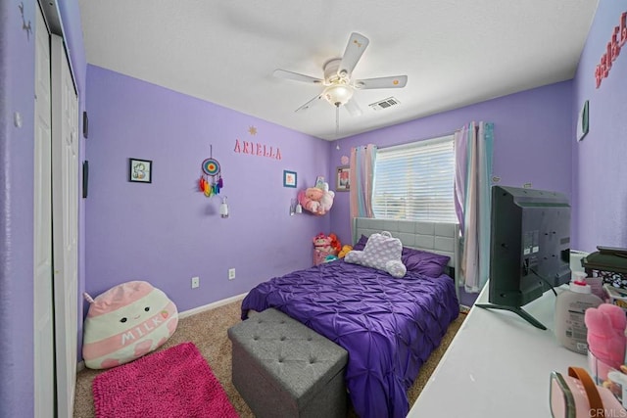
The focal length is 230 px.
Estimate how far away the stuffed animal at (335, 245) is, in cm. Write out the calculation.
Edges: (330, 233), (339, 252)
True span ≈ 34.6 cm
Span in pixels = √((339 - 330)² + (252 - 233)²) = 21 px
Depth = focal length · true span / span in pixels = 230 · 34.6 / 21 = 379.0 cm
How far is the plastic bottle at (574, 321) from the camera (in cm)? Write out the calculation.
Edges: (584, 277), (563, 347)
True span ≈ 22.3 cm
Span in pixels = √((584 - 563)² + (347 - 277)²) = 73 px
Depth = focal length · true span / span in pixels = 230 · 22.3 / 73 = 70.3 cm
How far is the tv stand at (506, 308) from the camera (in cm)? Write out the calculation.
Edges: (475, 303), (547, 328)
True span ≈ 30.1 cm
Span in pixels = √((547 - 475)² + (328 - 303)²) = 76 px
Depth = focal length · true span / span in pixels = 230 · 30.1 / 76 = 91.1 cm
